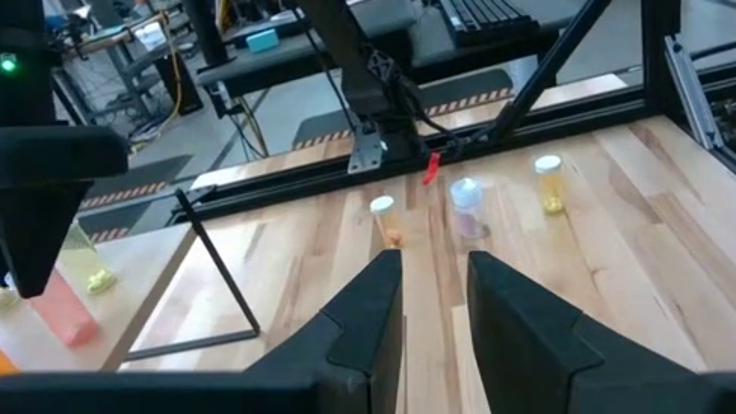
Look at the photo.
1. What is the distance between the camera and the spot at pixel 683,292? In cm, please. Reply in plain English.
Approximately 39.7 centimeters.
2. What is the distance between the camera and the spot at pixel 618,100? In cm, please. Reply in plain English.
Approximately 66.6 centimeters.
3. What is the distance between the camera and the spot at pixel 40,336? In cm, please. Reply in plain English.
Approximately 36.4 centimeters.
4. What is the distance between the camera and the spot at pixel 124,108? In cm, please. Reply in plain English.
Approximately 435.2 centimeters.
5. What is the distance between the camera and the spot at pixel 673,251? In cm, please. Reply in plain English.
Approximately 43.6 centimeters.
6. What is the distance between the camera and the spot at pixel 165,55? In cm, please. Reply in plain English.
Approximately 434.0 centimeters.
